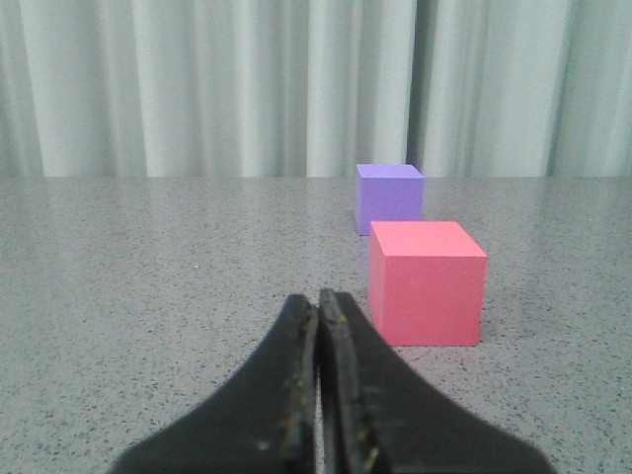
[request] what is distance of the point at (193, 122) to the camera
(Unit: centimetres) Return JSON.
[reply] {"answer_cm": 71.4}
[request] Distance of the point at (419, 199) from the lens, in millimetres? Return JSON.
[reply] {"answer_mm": 471}
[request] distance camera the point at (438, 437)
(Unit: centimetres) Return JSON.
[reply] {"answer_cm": 6.2}
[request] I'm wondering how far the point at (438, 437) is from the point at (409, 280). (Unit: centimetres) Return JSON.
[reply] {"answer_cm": 22.8}
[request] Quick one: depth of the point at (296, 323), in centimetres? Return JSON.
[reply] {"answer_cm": 10.1}
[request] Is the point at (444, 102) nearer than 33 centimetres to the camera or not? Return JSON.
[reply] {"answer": false}
